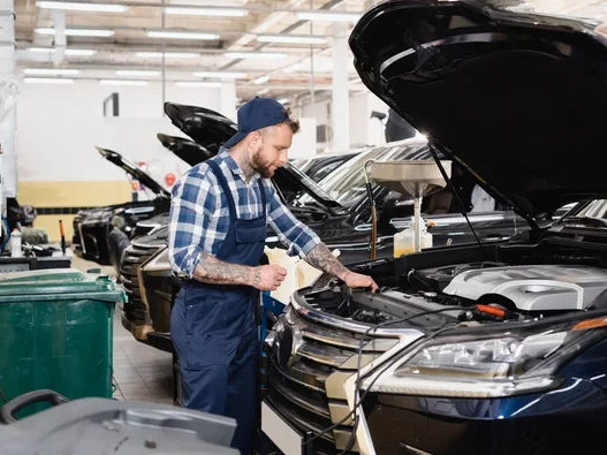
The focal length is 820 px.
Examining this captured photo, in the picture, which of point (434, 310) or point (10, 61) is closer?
point (434, 310)

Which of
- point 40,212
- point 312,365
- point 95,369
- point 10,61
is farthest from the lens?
point 40,212

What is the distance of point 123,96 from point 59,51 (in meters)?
5.32

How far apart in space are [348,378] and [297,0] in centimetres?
1319

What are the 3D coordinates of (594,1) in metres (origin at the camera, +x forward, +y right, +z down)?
(14.34, 5.08, -3.93)

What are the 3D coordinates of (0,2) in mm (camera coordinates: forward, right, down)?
(8723, -3210, -2380)

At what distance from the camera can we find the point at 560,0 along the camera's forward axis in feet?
47.8

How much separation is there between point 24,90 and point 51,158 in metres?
1.84

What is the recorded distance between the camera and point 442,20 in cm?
250

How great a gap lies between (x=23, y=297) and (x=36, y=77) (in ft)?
54.8

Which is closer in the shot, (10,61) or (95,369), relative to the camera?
(95,369)

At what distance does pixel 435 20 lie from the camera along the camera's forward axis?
2520 millimetres

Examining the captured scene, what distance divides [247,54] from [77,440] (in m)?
17.0

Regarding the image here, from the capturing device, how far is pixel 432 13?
247 cm

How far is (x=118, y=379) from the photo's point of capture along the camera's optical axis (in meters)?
6.04

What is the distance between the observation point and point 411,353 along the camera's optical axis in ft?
7.55

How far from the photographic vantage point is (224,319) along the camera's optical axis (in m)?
3.07

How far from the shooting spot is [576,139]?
2.87 meters

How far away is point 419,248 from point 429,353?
1.90 m

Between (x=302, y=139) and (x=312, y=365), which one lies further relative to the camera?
(x=302, y=139)

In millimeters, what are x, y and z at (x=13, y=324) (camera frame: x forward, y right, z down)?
(3745, -1321, 440)

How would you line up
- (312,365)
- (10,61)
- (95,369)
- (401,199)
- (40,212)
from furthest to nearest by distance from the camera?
(40,212), (10,61), (401,199), (95,369), (312,365)

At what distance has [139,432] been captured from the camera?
154 centimetres
